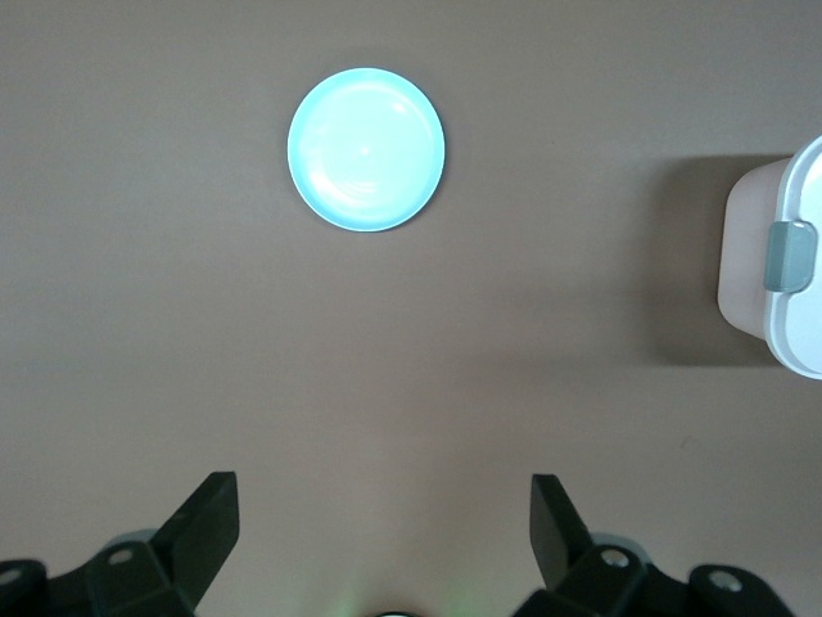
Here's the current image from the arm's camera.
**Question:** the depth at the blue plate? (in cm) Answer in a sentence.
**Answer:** From the look of it, the blue plate is 59.3 cm from the camera.

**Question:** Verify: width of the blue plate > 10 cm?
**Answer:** Yes.

